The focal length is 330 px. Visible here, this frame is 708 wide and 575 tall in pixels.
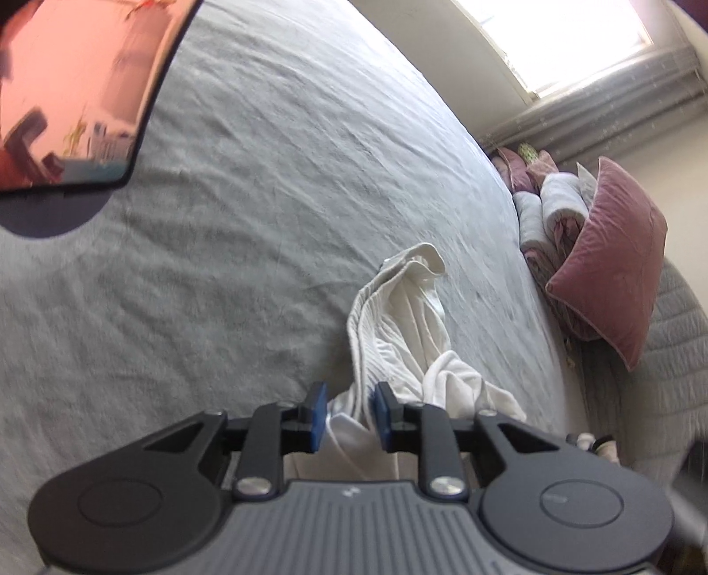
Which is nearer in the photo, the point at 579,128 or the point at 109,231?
the point at 109,231

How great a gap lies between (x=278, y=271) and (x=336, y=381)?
2.97 inches

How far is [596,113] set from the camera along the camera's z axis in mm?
1480

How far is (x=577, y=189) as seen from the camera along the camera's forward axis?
1018 millimetres

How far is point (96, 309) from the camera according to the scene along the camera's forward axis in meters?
0.112

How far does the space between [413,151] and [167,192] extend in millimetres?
446

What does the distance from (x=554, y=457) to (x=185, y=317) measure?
0.154 metres

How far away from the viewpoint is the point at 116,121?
3.26 inches

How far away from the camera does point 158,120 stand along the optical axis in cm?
16.1

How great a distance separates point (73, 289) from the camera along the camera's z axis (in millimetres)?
106

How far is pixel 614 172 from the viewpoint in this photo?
0.806 meters

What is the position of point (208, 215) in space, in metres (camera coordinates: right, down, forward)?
(-0.082, -0.056, 0.172)

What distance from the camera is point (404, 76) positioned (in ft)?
2.598

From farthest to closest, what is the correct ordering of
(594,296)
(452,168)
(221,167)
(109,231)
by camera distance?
1. (594,296)
2. (452,168)
3. (221,167)
4. (109,231)

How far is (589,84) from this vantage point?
1.344m

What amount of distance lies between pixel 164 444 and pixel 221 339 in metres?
0.084

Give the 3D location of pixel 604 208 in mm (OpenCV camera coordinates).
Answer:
(798, -325, 773)

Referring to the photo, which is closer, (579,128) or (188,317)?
(188,317)

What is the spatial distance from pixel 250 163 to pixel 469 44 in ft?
7.488

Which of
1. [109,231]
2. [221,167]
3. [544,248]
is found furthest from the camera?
[544,248]

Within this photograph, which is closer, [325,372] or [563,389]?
[325,372]

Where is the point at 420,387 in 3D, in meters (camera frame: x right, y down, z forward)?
(0.040, 0.043, 0.183)

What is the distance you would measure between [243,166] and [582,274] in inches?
36.13
